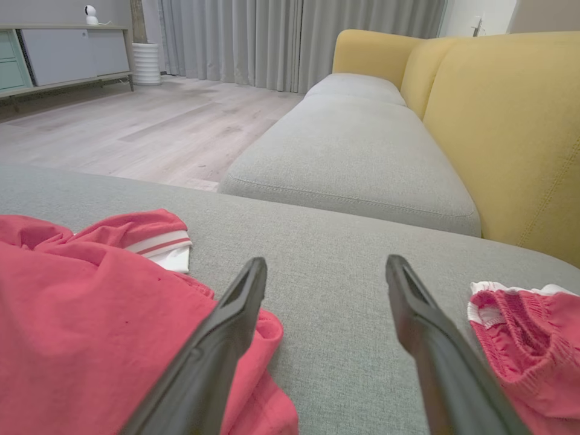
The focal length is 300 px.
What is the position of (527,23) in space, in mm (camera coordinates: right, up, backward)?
(1018, 842, -1204)

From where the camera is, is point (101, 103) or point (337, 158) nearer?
point (337, 158)

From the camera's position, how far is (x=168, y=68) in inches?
152.72

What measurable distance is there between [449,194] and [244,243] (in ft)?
1.524

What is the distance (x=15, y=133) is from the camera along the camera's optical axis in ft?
5.759

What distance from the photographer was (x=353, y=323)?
9.62 inches

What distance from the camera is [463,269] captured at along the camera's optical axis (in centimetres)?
32.7

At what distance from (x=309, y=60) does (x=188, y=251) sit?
142.81 inches

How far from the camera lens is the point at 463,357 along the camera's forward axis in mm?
60

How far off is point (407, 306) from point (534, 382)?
0.585ft

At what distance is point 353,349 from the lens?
224 mm

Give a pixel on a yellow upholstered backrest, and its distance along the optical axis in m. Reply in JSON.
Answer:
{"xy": [570, 139], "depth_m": 0.425}

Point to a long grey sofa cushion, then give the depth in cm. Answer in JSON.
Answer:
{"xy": [352, 157], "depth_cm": 66.7}

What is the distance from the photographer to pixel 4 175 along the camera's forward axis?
1.560 ft

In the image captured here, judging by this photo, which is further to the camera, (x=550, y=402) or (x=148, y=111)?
(x=148, y=111)

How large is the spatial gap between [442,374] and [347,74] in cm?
275.2

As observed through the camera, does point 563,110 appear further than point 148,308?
Yes

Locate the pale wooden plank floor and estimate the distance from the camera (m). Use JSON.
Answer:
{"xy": [135, 127], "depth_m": 1.981}

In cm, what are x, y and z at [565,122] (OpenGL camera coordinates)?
(44.3, 15.6, -43.5)

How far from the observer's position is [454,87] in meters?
1.026
